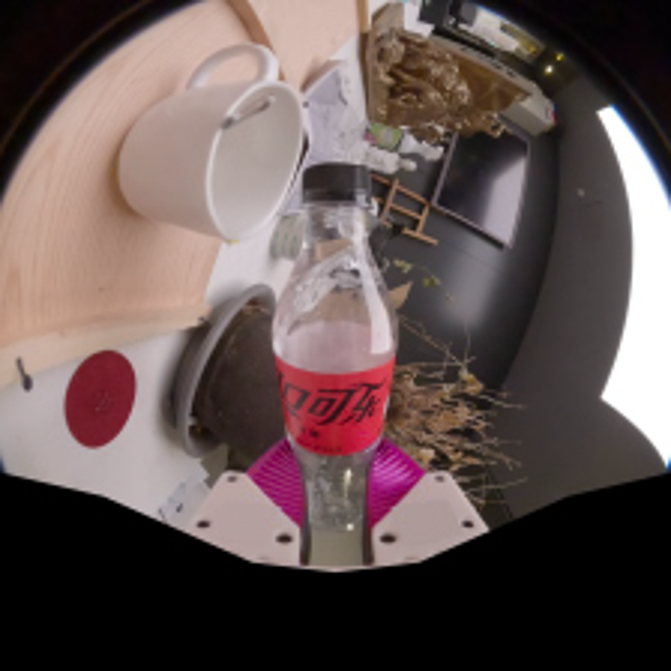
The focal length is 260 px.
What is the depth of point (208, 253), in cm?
23.5
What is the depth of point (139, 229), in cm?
12.9
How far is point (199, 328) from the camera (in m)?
0.264
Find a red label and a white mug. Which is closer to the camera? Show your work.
Red label: at (325, 414), depth ≈ 9.5 cm
White mug: at (220, 163), depth ≈ 14.5 cm
Comparison: 9.5 < 14.5
Answer: red label
